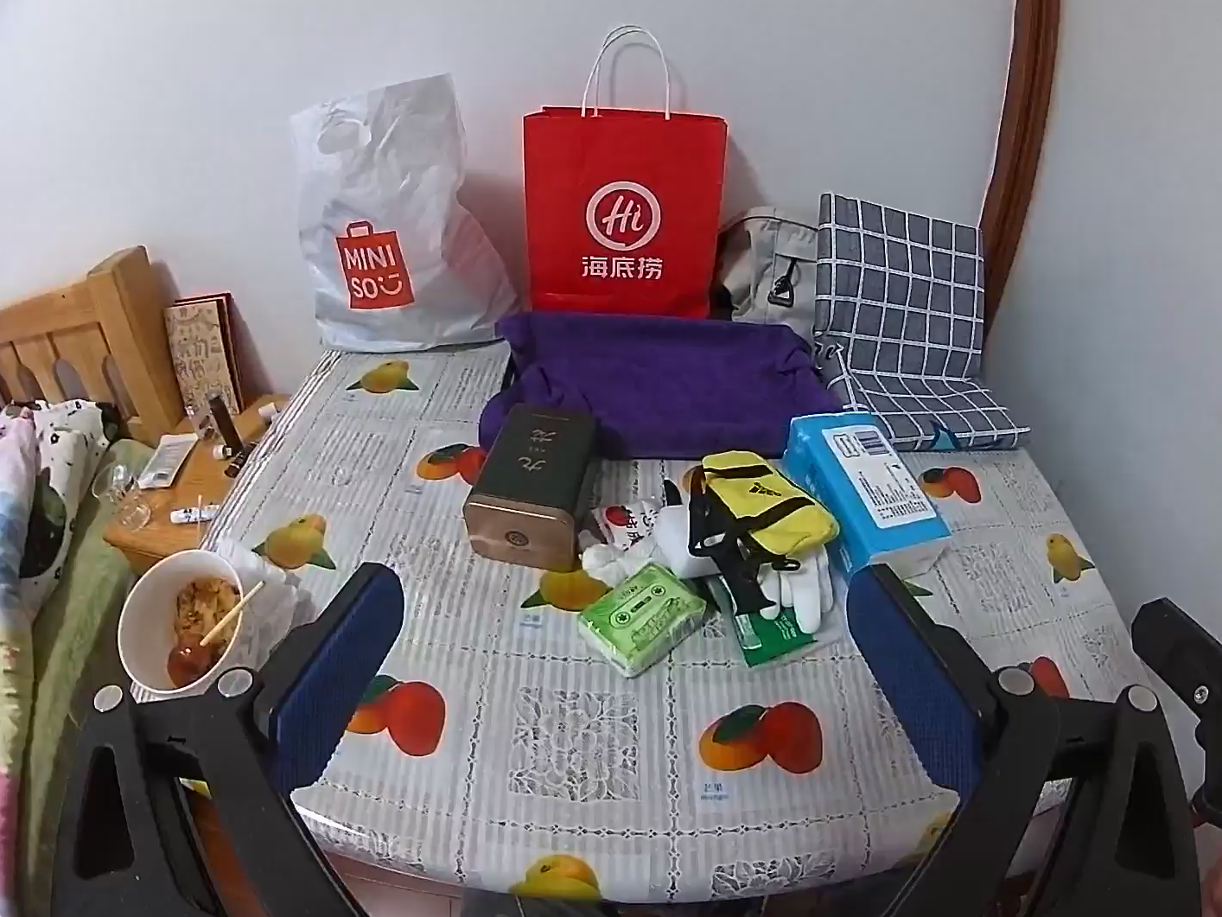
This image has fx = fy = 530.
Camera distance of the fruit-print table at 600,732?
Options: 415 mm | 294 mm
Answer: 294 mm
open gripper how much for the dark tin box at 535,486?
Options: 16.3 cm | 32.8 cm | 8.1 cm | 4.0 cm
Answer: 8.1 cm
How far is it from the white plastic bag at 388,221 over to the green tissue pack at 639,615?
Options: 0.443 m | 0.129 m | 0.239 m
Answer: 0.443 m
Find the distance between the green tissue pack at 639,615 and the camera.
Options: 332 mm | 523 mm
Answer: 332 mm
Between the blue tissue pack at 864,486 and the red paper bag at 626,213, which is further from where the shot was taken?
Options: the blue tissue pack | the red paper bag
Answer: the red paper bag
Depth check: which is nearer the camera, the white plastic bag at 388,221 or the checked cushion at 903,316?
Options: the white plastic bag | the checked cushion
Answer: the white plastic bag
